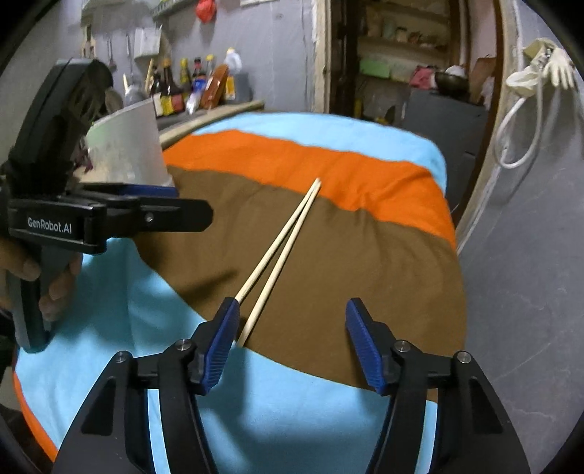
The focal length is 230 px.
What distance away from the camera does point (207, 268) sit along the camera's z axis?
0.161 meters

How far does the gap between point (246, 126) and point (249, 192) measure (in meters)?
0.260

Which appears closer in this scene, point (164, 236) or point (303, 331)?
point (303, 331)

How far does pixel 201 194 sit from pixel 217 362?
0.694 feet

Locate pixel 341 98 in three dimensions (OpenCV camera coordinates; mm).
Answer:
(344, -973, 1245)

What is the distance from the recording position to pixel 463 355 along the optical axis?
2.38 inches

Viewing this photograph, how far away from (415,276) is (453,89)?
1.286m

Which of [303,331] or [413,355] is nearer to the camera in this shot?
[413,355]

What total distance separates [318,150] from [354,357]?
0.308m

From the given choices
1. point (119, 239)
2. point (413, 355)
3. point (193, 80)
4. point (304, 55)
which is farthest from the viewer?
point (193, 80)

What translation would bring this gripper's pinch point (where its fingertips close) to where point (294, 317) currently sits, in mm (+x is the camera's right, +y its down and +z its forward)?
(1, 10, 7)

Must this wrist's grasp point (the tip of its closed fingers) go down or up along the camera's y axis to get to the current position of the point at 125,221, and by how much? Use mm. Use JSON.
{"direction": "up", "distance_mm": 46}

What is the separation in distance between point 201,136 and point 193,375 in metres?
0.464

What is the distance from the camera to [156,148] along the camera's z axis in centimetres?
21.1

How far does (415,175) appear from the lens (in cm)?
27.3

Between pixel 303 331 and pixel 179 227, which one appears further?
pixel 303 331

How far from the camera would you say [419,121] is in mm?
856

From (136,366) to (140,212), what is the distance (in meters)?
0.069

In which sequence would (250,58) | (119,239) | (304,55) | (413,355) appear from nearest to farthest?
(413,355) → (119,239) → (304,55) → (250,58)

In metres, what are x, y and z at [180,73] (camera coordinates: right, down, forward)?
(-0.492, -0.769, 0.701)

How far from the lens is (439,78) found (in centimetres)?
76.1

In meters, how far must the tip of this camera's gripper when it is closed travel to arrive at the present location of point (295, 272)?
0.036

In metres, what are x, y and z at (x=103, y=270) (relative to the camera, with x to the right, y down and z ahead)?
(-0.169, 0.024, 0.150)

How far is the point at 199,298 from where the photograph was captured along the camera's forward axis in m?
0.141

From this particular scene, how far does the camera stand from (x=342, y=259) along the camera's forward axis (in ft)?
0.561

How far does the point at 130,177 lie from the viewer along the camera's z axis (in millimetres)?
215

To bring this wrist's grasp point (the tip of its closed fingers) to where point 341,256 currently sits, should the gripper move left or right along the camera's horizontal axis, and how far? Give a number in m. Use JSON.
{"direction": "right", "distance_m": 0.039}
